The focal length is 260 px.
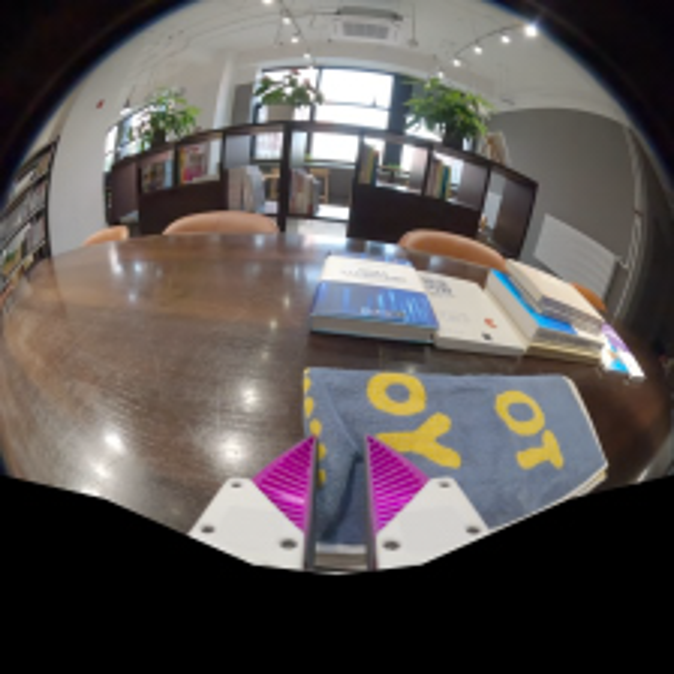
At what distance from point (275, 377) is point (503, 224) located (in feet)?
6.33

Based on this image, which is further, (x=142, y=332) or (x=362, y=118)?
(x=362, y=118)

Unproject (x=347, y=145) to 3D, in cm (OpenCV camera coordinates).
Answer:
(20.4, -390.4, 436.5)

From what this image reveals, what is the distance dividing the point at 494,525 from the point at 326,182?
5.24 metres

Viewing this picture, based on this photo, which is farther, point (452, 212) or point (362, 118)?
point (362, 118)

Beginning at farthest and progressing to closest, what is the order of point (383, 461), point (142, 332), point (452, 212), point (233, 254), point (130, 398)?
point (452, 212) > point (233, 254) > point (142, 332) > point (130, 398) > point (383, 461)

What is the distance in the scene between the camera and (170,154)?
1127mm

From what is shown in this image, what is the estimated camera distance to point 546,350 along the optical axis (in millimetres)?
316

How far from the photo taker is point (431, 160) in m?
1.09

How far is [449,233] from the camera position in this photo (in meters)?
1.29

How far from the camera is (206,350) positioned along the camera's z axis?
266mm

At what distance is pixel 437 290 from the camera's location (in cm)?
40.4

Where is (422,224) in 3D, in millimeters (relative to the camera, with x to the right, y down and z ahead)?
(458, -602, 1276)

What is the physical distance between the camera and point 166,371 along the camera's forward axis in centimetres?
23.3

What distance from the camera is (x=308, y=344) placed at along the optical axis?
0.29 meters

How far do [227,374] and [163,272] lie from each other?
12.79 inches

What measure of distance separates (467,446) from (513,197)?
1.90 meters

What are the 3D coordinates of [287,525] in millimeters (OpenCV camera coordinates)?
(-17, 63, 69)

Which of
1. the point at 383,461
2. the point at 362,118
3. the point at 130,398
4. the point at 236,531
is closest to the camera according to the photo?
the point at 236,531

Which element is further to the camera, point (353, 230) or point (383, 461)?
point (353, 230)

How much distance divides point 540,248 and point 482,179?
98.67 inches

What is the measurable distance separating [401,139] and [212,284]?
4.554ft

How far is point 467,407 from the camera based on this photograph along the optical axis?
0.21 metres
